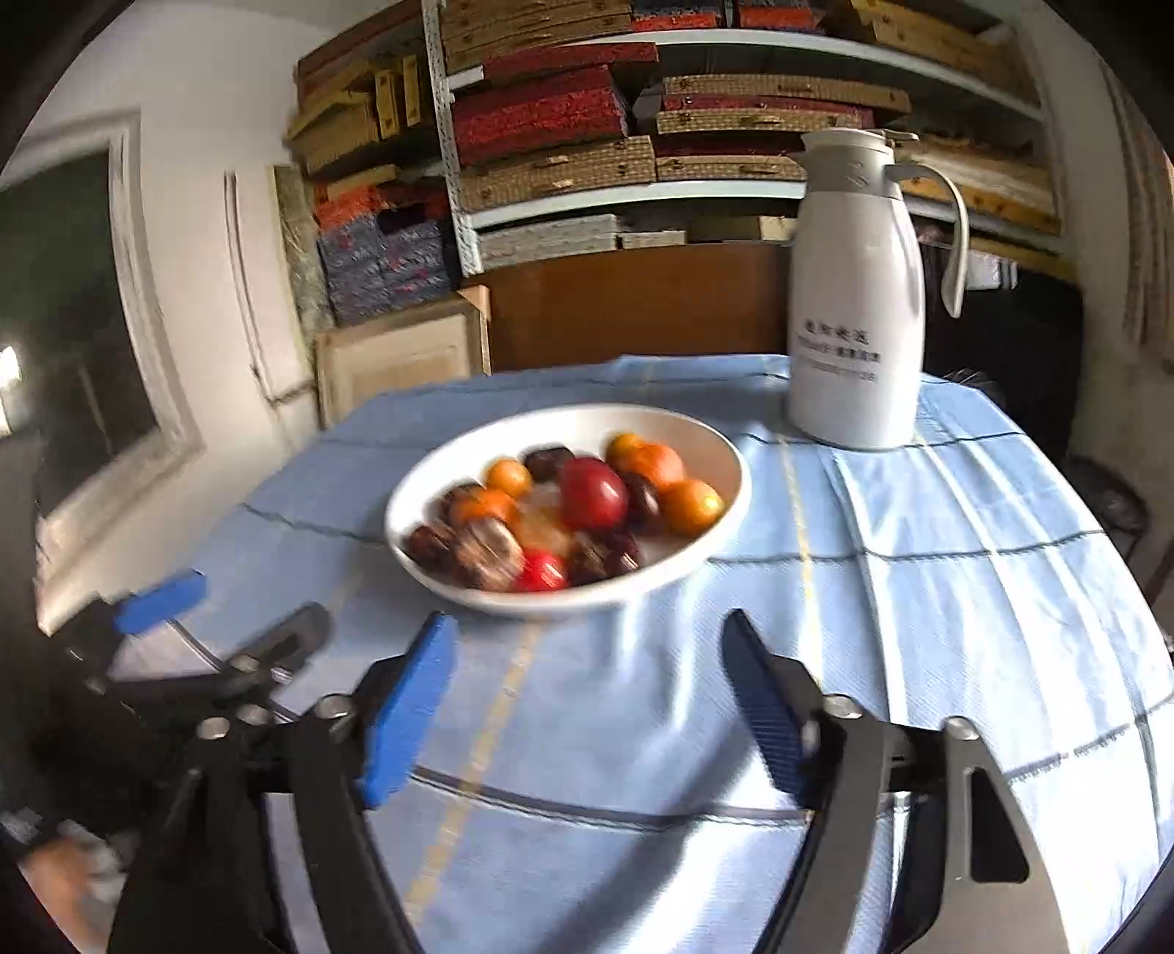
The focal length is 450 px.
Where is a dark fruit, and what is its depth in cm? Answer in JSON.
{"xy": [486, 551], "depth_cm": 22.8}
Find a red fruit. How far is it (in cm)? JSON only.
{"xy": [593, 492], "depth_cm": 25.5}
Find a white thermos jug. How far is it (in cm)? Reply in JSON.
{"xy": [858, 279], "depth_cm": 30.0}
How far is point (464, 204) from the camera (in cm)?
105.0
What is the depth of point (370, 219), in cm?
117.9
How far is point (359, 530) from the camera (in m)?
0.367
